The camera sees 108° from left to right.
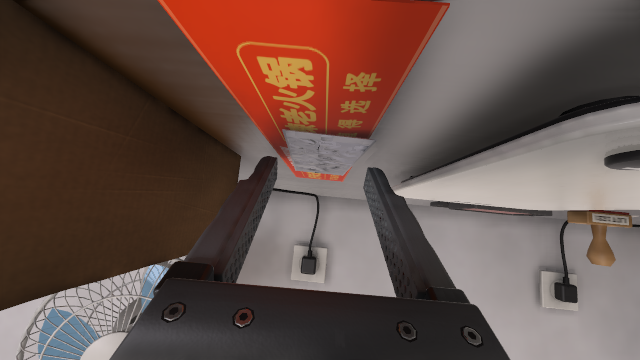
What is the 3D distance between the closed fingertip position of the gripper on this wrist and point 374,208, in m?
0.050

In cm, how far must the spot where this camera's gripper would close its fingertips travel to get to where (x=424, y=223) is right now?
52.0

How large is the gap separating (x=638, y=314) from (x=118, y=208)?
1.008 metres

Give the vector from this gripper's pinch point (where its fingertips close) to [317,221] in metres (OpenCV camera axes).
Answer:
(-0.008, 0.111, 0.438)

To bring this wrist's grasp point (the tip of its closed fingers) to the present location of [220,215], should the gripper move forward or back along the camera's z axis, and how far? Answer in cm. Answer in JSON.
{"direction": "back", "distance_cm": 6.9}

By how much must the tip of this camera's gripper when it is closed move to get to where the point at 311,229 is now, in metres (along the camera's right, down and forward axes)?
(-0.023, 0.131, 0.435)

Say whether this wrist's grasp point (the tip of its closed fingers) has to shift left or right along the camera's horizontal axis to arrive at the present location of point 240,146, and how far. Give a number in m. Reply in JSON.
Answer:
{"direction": "left", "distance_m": 0.061}

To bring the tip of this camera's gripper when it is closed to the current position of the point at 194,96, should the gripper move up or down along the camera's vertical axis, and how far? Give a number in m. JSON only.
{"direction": "up", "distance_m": 0.030}

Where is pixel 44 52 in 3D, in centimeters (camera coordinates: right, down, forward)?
(-7.3, -3.4, 6.2)

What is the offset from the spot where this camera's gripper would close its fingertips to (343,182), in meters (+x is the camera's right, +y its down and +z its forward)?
(0.031, 0.009, 0.151)

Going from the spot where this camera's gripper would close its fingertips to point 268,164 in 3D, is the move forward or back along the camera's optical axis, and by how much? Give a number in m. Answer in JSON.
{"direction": "back", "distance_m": 0.018}

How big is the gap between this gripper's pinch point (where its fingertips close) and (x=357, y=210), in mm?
457

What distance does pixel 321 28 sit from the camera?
0.167 feet

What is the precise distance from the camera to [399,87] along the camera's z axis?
0.237 feet

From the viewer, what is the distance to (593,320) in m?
0.563

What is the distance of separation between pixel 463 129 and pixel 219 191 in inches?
6.13

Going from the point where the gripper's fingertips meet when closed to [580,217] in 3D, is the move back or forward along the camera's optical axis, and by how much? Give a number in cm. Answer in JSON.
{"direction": "forward", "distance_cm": 17.8}

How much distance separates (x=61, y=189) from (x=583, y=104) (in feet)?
0.536

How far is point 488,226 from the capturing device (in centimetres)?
59.7

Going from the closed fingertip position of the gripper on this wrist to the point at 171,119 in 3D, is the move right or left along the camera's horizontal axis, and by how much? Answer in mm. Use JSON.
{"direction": "left", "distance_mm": 73}
